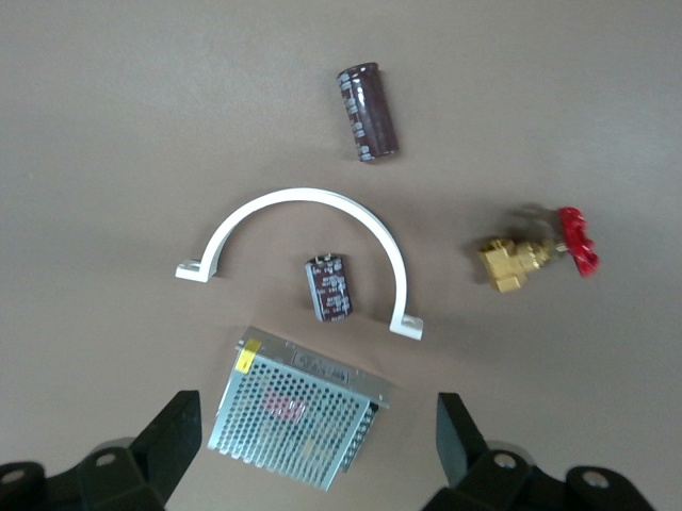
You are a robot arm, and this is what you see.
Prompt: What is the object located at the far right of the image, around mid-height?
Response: A brass valve with a red handle

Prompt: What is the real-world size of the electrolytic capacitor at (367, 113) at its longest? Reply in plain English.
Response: Around 2.4 inches long.

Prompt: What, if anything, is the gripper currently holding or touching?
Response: Nothing

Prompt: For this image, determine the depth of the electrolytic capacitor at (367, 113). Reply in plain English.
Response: 11.1 inches, roughly.

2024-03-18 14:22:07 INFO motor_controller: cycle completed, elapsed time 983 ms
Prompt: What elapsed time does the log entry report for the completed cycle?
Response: The log entry reports an elapsed time of 983 ms.

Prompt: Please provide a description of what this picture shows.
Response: A black two-fingered gripper is seen above a plain grey-beige surface on which lie two dark cylindrical capacitors, a white arched piece, a brass valve with a red handle, and a perforated metal power supply.

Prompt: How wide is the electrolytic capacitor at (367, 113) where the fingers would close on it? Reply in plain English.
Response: 1.1 inches, roughly.

